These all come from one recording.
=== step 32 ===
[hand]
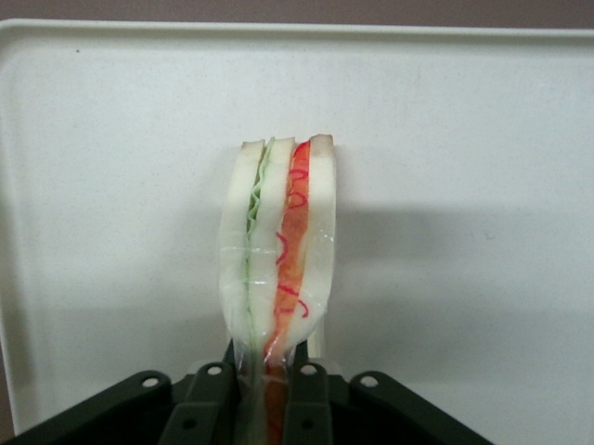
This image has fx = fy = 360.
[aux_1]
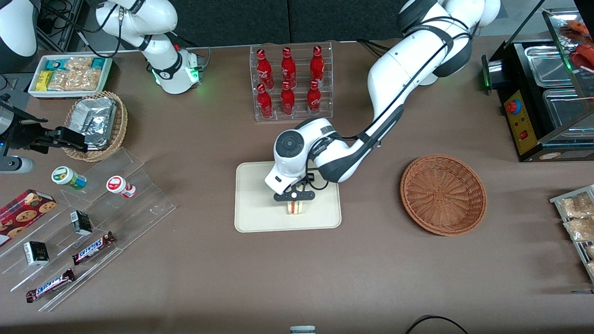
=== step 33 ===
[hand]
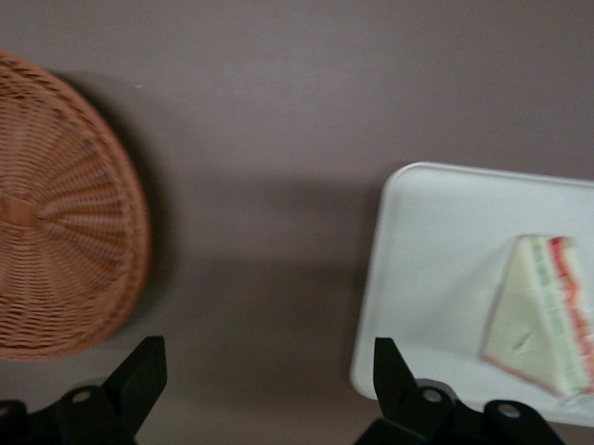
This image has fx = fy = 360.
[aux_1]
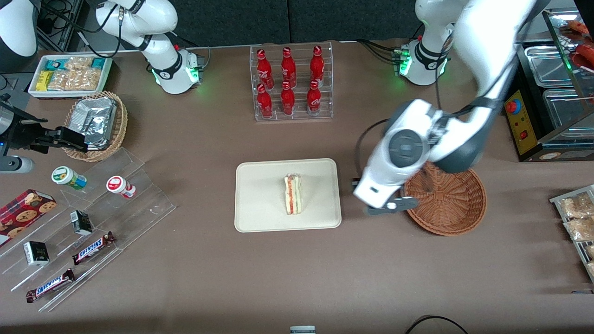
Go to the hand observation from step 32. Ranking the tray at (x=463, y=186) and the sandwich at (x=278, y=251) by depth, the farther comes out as the tray.
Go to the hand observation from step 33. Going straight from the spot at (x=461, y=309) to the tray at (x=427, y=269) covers 6 cm.
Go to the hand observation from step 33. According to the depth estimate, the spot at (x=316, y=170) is 35 cm from the camera.
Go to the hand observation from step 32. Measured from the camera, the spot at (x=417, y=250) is 21 cm away.
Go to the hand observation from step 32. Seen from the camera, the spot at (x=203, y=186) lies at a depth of 20 cm.
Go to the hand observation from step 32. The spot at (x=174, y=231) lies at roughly 20 cm from the camera.
